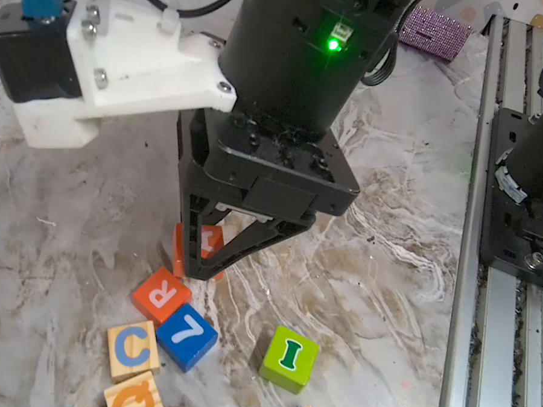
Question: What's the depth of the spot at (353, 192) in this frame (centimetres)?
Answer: 17.0 centimetres

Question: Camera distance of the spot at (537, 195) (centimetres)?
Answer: 38.9 centimetres

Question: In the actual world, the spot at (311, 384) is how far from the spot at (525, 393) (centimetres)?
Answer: 15.0 centimetres

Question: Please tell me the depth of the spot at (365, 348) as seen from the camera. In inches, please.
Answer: 11.4 inches

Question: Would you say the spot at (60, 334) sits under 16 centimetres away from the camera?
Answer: no

